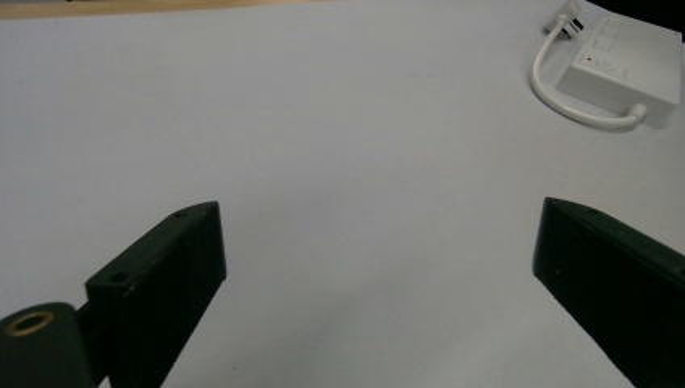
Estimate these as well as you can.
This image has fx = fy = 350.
Question: What's the camera depth reading for the point at (362, 367)?
Options: 8 centimeters | 5 centimeters | 14 centimeters | 24 centimeters
Answer: 14 centimeters

Question: What depth would a depth sensor at the camera report for the point at (516, 144)?
Options: 49 centimeters | 25 centimeters
Answer: 25 centimeters

Question: the depth at the point at (571, 322)?
Options: 16 centimeters | 7 centimeters
Answer: 16 centimeters

